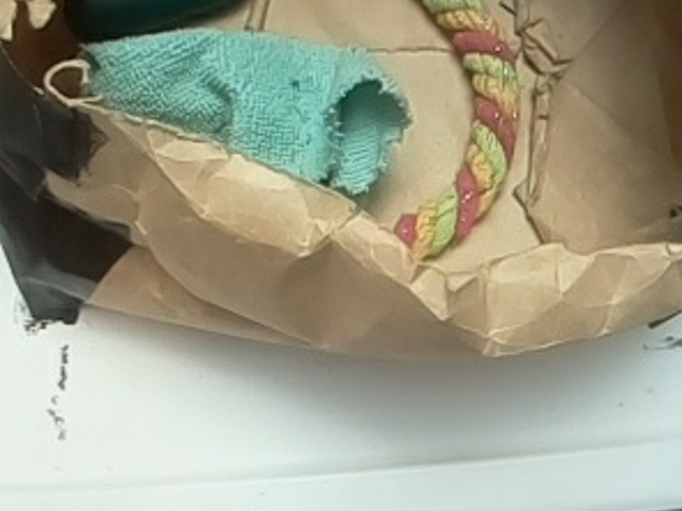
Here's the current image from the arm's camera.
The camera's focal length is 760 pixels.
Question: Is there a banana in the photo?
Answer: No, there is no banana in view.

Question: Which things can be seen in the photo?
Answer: A crumpled brown paper bag, a teal cloth, a colourful twisted rope and part of a dark object are in view on a white surface.

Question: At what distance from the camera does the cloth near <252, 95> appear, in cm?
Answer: The camera is 26.0 cm from the cloth near <252, 95>.

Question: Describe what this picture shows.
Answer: An open brown paper bag on a white surface holds a teal cloth with a small loop and a twisted rope in pink, yellow and green.

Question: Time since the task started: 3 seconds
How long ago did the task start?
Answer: The task started 3 seconds ago.

